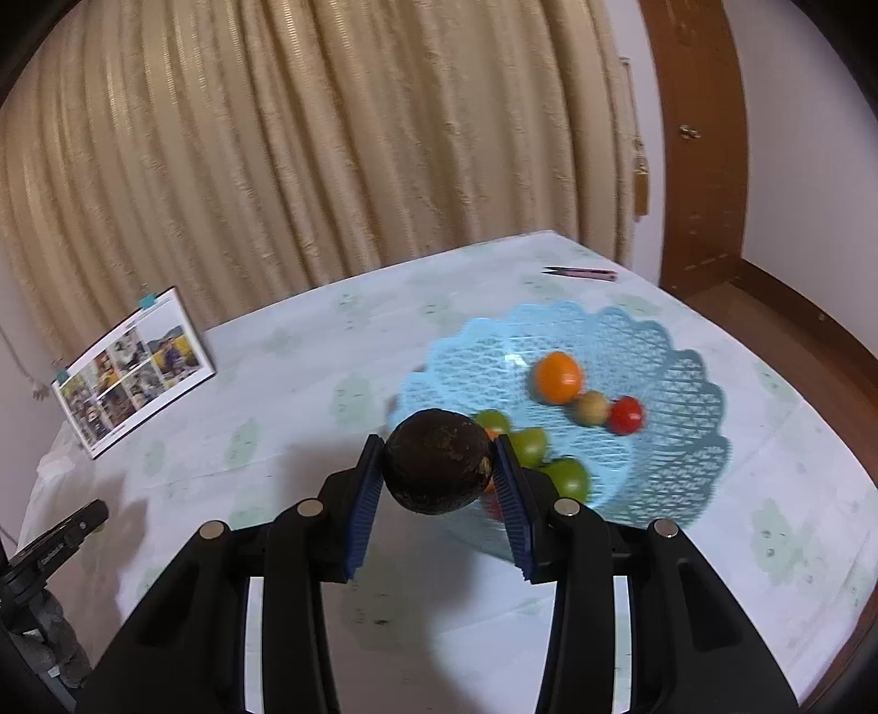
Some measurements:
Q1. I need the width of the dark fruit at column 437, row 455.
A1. 36 mm

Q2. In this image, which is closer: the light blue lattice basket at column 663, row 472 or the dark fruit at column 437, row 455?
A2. The dark fruit

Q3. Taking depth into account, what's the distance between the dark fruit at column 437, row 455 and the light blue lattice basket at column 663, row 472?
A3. 159 mm

